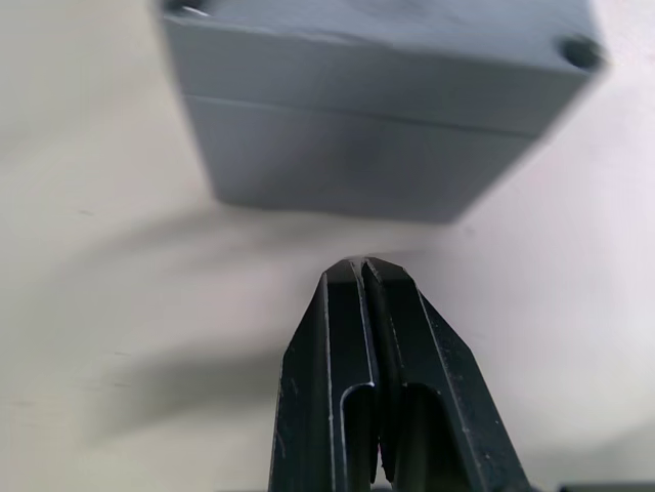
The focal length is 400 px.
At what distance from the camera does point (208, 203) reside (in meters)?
0.107

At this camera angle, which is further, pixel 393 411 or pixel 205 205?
pixel 205 205

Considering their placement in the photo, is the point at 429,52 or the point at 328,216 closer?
the point at 429,52

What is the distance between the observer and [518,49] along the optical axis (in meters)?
0.062

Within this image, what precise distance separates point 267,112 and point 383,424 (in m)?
0.058

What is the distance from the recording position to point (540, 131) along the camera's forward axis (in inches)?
3.04

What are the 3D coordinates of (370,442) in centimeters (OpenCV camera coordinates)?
(0.7, 3.1, 6.1)

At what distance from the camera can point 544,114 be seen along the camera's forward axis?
0.073 m

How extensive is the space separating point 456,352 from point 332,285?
0.025 m

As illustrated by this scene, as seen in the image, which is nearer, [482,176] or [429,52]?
[429,52]

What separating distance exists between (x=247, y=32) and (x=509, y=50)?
4.1cm

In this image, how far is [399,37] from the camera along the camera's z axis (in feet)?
0.203

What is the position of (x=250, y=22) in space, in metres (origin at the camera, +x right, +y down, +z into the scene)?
(-0.012, -0.035, 0.063)

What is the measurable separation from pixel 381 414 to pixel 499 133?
55 millimetres

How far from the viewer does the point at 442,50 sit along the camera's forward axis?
0.063 metres

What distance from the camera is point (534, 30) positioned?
0.065m

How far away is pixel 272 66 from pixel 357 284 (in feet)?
0.136

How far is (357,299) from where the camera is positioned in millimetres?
73

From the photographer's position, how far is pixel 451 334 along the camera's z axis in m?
0.068

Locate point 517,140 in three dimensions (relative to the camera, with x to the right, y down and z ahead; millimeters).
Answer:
(37, -20, 78)
